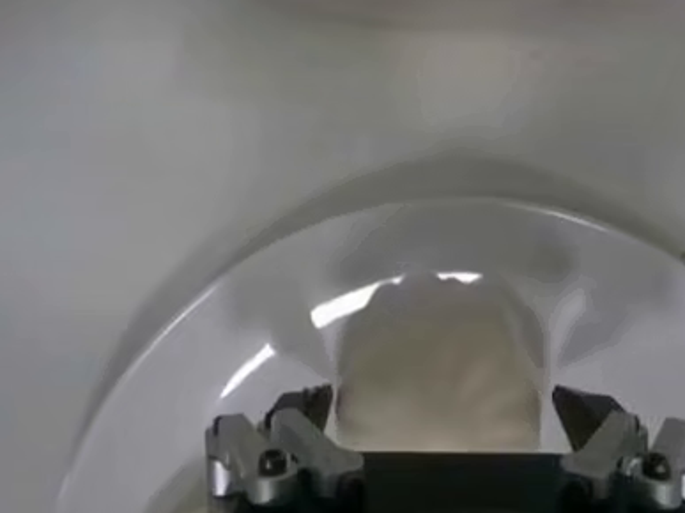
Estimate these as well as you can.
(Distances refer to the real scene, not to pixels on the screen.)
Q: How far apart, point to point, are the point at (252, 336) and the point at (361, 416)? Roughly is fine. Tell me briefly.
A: Approximately 56 millimetres.
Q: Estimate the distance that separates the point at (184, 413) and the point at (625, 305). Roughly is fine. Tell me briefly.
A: Estimated: 183 millimetres.
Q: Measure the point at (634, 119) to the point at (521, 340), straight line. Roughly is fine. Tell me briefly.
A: Close to 112 millimetres.
